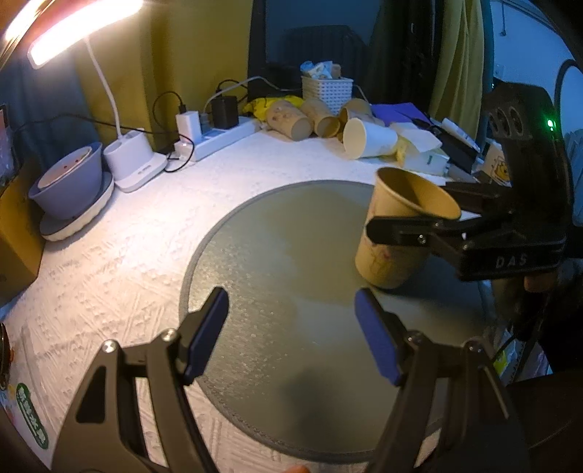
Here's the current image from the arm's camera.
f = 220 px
Between the white basket at (327,91) and the point at (201,187), the lens is nearest to the point at (201,187).
The range offset of the power strip at (219,136) beyond the brown paper cup at (387,263) is 224 mm.
The round grey mat at (277,262) appears at a camera distance of 209 mm.
The point at (447,120) is more remote from the camera than the point at (464,286) by 220 mm.
